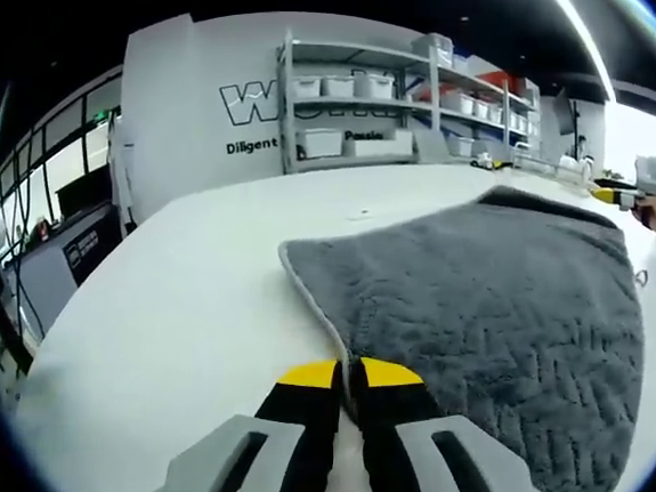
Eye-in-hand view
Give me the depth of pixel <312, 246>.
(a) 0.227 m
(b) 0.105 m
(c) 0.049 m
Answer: a
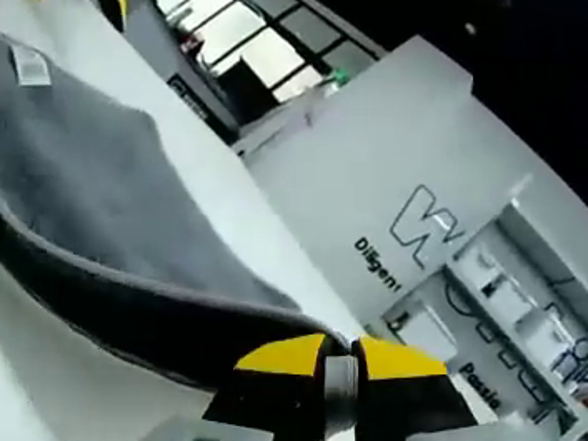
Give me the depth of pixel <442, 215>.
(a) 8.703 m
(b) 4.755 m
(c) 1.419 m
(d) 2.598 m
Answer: d
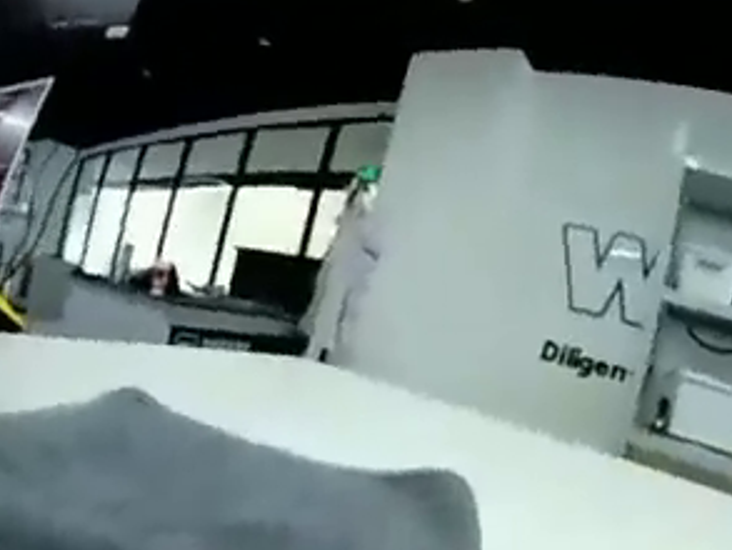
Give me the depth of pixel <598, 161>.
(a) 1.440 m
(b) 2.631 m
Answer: b
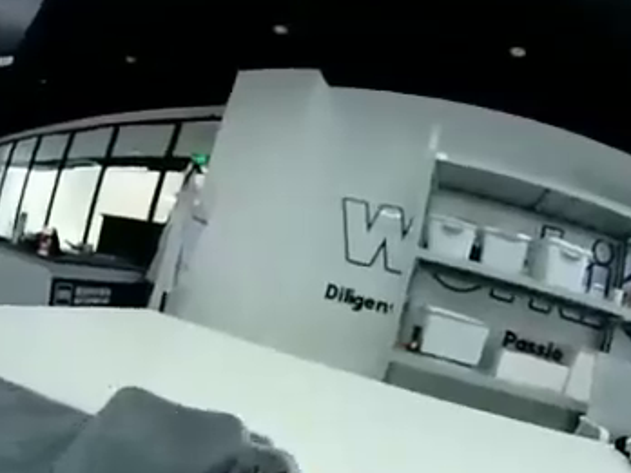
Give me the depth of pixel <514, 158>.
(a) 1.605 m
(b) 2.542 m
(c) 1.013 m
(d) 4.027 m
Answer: b
